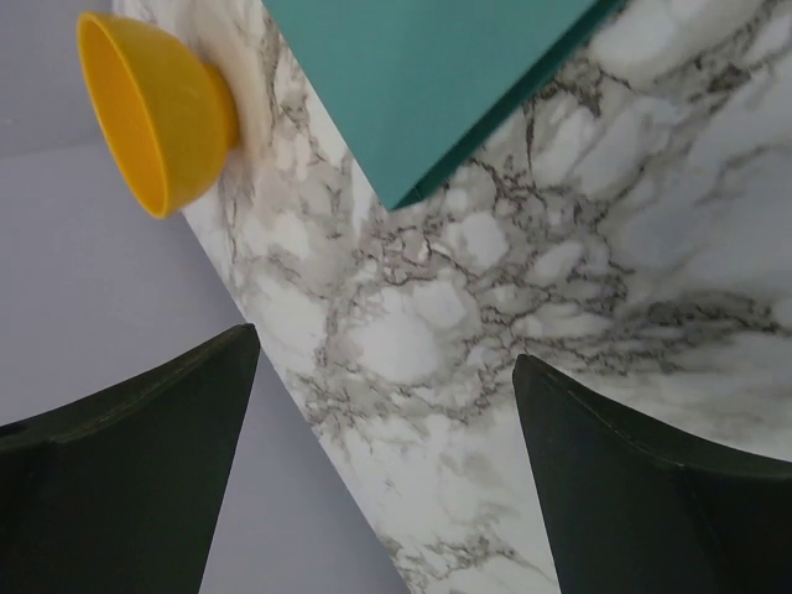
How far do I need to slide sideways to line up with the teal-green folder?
right 1.2cm
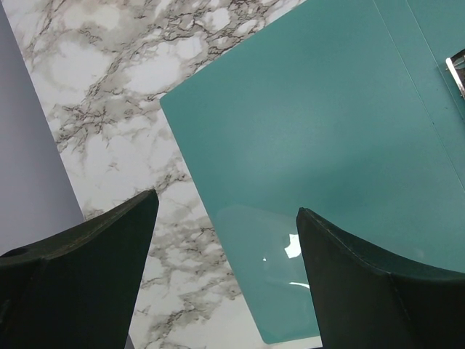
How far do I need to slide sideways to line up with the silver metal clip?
right 18.1cm
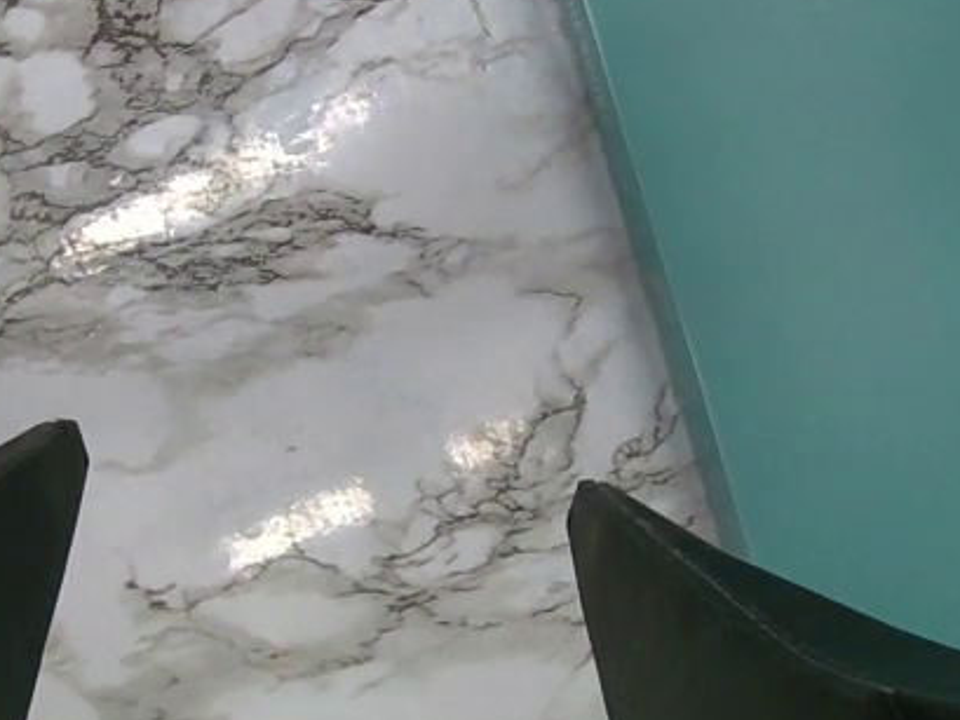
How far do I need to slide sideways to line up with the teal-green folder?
right 13.0cm
